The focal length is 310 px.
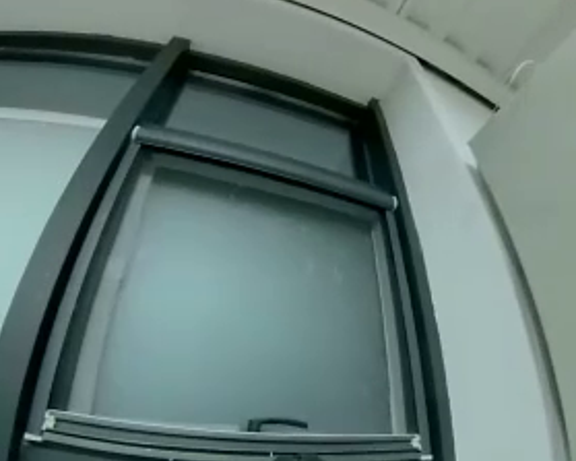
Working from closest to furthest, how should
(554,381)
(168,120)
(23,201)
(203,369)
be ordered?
(554,381) → (203,369) → (23,201) → (168,120)

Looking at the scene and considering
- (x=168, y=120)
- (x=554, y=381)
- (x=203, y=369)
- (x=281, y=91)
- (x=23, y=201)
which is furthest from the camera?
(x=281, y=91)

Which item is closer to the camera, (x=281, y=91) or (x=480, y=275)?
(x=480, y=275)

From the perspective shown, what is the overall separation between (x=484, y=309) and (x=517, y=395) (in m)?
0.213

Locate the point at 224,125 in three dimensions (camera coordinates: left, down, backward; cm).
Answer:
(25.7, -43.4, -128.3)

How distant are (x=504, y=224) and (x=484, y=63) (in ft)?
4.977

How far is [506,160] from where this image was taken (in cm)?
68.4

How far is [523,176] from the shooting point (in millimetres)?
623

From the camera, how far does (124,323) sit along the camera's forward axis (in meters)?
0.625

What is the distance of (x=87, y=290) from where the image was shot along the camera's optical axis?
1.953 ft

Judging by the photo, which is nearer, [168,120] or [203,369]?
[203,369]

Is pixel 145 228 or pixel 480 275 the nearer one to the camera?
pixel 480 275

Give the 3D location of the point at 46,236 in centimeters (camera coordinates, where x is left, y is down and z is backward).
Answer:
(50.0, -1.1, -56.7)

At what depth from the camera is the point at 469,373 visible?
60.3cm

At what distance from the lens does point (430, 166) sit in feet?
3.289

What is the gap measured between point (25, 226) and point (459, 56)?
206.3 cm

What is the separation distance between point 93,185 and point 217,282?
0.378 m

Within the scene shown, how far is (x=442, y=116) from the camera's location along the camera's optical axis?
1022 mm

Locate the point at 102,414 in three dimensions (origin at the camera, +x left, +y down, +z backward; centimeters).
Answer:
(37.8, 34.4, -49.2)

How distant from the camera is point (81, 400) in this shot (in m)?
0.489

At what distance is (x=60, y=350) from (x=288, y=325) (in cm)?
50.9

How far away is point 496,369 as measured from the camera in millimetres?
538

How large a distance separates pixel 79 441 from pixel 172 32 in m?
1.529
